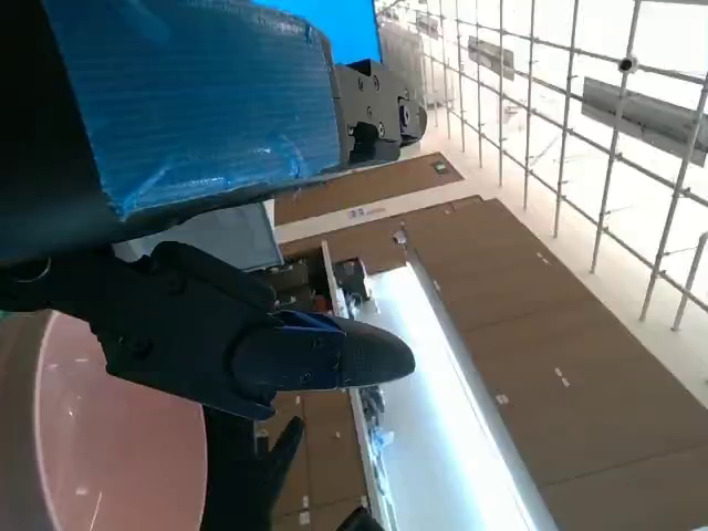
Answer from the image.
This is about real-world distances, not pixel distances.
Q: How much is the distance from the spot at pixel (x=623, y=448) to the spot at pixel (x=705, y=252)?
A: 1.42 m
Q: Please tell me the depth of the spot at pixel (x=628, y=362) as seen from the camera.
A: 2.37 m
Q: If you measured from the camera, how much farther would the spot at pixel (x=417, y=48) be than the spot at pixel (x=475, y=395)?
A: 2.44 m
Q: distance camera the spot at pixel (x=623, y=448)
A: 2.02 m
